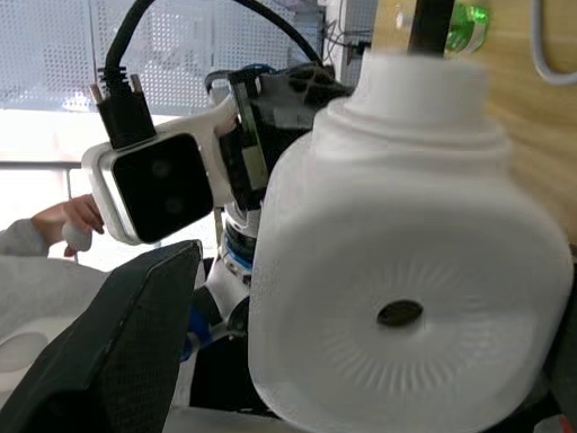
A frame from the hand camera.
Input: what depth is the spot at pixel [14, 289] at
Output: Around 33.4 in.
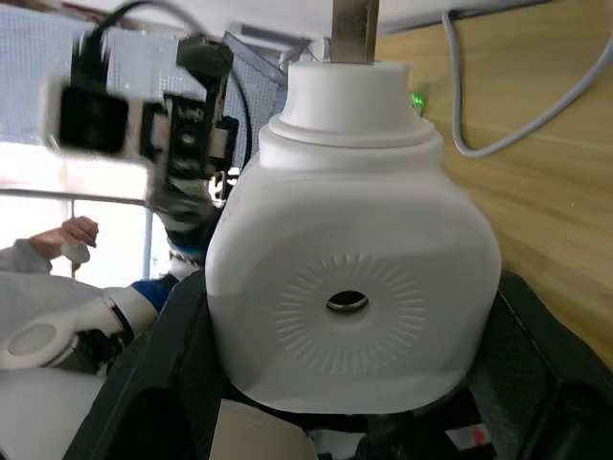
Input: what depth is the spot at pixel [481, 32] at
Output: Around 14.2 in.
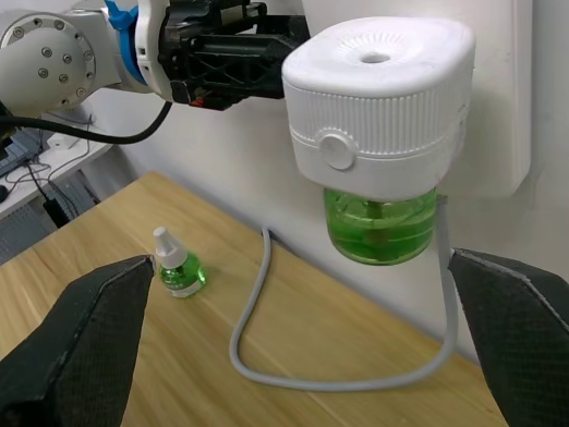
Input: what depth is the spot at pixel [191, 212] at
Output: Around 21.8 in.
